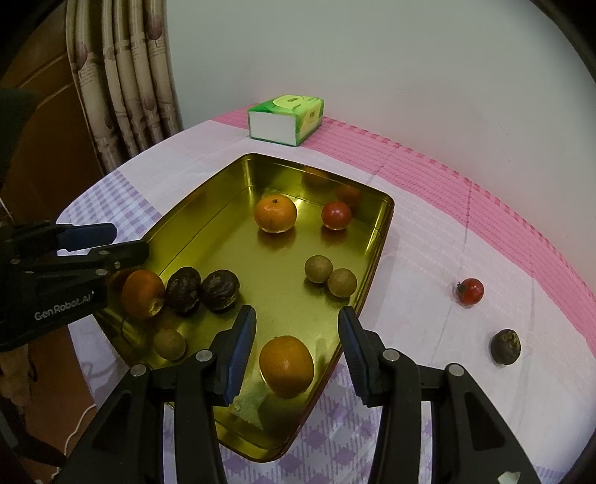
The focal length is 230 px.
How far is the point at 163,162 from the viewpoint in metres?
0.329

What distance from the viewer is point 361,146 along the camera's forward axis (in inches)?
14.32

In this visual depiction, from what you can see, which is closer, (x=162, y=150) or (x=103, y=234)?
(x=103, y=234)

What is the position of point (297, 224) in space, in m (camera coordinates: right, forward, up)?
(0.000, 0.239, 0.030)

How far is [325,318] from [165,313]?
137 millimetres

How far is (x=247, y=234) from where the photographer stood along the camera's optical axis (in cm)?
23.0

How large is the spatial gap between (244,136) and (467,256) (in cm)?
41.1

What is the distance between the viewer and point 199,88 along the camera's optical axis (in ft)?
1.926

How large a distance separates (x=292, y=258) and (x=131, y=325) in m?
0.166

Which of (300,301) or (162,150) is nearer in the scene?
(300,301)

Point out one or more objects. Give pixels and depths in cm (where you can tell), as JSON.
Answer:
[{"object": "red tomato", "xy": [336, 215], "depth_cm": 22.1}, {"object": "dark fruit", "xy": [505, 346]}, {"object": "gold metal tray", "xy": [376, 242]}]

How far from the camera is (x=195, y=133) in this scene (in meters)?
0.405

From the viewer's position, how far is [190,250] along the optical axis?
21.5 centimetres

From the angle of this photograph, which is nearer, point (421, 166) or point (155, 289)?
point (155, 289)

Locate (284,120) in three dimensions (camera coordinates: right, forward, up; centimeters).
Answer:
(-2.1, 32.6, 21.4)

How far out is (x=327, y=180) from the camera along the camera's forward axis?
22.2cm

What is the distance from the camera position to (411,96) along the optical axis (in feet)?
0.994

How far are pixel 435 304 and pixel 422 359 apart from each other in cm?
5.8
